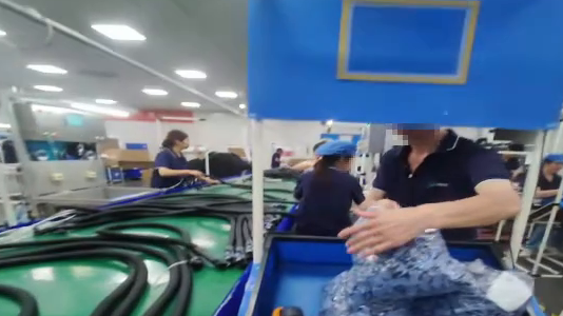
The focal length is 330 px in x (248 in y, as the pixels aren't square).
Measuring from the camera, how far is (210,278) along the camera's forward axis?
1125mm

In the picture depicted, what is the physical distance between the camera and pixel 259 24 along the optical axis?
3.154 feet

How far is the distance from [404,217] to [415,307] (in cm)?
31.5

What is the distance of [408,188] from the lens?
1.152 meters

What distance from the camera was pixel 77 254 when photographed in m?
1.534

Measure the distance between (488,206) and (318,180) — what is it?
1.382 metres

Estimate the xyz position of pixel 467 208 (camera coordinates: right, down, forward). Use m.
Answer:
(0.390, 0.130, 0.642)

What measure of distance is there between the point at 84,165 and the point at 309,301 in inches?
134.10

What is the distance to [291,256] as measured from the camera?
38.25 inches

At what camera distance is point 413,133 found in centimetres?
112.0

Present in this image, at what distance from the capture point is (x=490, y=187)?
779 mm

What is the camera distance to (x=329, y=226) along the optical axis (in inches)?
78.69

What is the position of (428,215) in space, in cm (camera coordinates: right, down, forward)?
(29.5, 14.5, 62.1)

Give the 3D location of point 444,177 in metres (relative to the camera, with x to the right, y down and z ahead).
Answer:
(0.535, 0.076, 1.047)

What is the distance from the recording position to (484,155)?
3.282 ft
